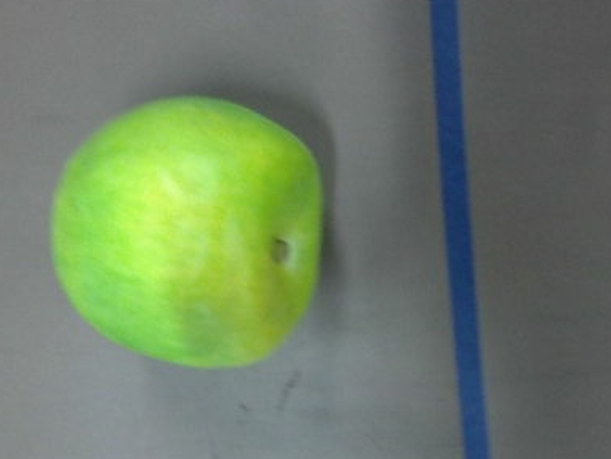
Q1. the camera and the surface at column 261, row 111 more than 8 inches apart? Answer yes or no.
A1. yes

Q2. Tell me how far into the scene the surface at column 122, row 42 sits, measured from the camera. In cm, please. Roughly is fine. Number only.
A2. 28

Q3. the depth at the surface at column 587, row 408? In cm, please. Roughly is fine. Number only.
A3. 27

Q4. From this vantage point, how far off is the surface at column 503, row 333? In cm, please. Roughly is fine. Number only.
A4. 27

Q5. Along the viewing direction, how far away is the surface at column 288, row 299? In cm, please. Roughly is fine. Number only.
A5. 24

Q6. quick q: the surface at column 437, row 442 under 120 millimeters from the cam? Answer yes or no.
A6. no

